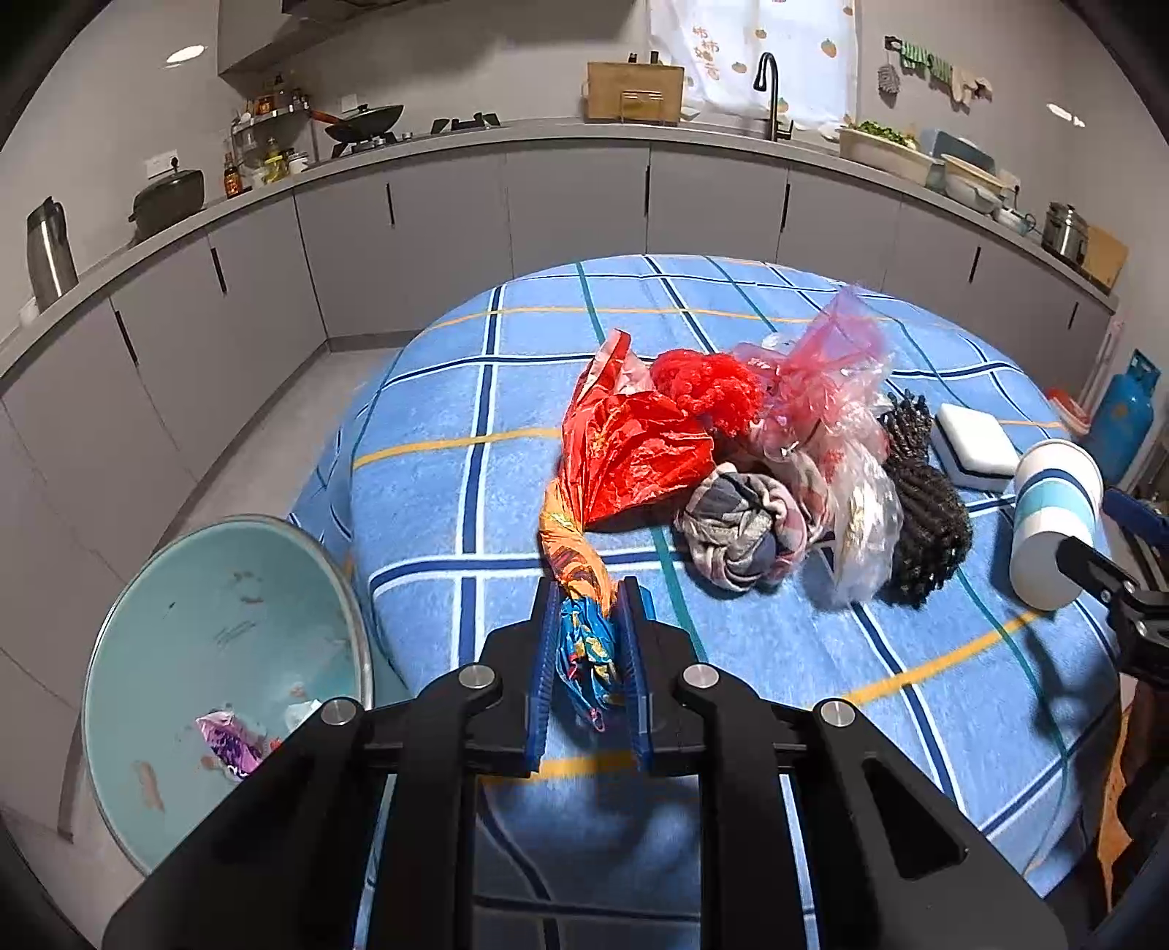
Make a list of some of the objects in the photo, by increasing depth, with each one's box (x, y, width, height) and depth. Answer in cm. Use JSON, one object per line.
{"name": "black braided hair bundle", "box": [881, 392, 91, 215], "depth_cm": 13.8}
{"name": "clear plastic bag", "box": [829, 439, 74, 166], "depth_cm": 15.3}
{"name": "pink plastic bag", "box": [732, 287, 159, 195], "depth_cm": 17.6}

